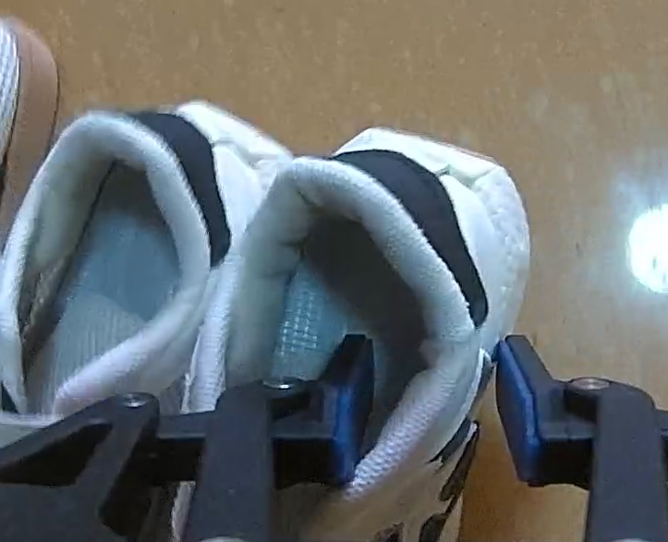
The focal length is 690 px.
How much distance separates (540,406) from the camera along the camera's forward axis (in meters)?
0.098

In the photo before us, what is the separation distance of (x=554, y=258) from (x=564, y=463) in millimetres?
120

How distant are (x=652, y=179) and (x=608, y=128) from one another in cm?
2.2

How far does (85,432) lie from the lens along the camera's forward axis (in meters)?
0.087

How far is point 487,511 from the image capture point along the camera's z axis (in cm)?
19.7

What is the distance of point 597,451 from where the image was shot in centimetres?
7.7

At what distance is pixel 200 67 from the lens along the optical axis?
0.234 metres

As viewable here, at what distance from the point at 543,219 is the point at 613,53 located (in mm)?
62

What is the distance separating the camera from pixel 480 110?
0.211 metres

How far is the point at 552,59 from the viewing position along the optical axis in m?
0.208

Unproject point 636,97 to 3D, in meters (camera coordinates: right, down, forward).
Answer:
(0.097, -0.055, 0.201)

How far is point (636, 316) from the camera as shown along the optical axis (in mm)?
194

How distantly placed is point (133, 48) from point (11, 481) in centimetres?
20.0

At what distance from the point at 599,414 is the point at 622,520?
27 millimetres

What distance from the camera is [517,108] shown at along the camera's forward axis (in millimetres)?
209

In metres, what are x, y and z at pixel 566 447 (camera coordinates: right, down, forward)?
(0.032, 0.025, 0.090)

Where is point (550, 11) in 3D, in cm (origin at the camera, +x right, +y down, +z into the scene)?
(7.1, -8.7, 21.0)
